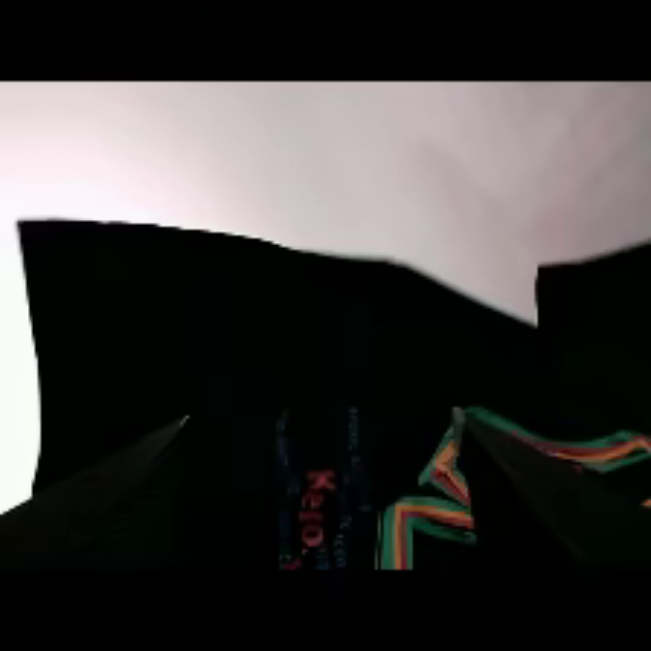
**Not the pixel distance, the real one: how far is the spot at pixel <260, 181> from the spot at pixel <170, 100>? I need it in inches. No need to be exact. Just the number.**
3

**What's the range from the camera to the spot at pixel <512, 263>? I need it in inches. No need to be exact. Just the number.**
21

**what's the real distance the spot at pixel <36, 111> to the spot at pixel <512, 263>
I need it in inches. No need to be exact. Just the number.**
14

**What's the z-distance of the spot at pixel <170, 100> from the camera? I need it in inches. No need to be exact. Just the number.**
17

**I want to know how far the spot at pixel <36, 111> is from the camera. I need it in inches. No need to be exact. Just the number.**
16

